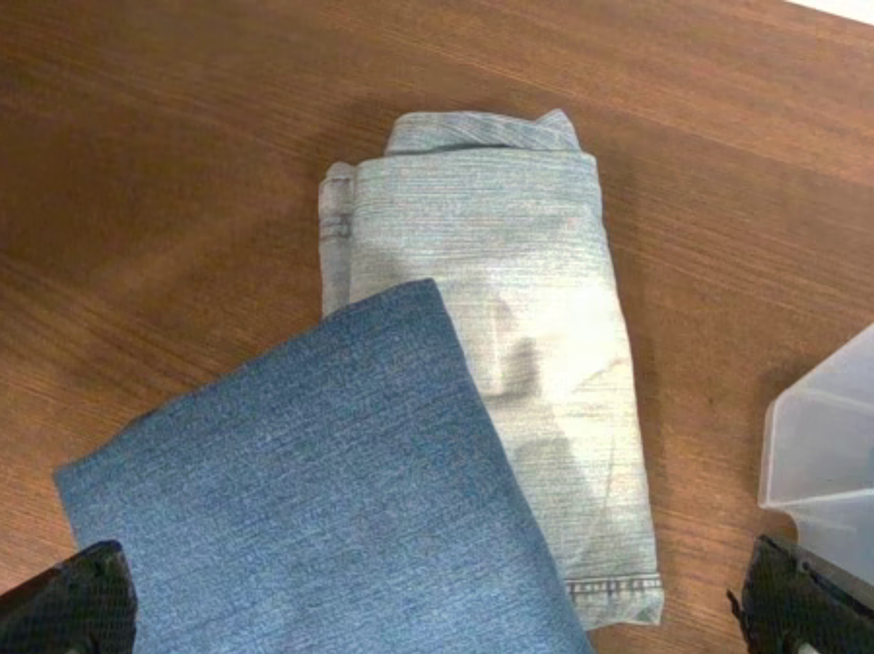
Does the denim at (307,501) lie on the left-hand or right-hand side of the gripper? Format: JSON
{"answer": "left"}

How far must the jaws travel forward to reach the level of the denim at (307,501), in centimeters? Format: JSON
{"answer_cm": 11.2}

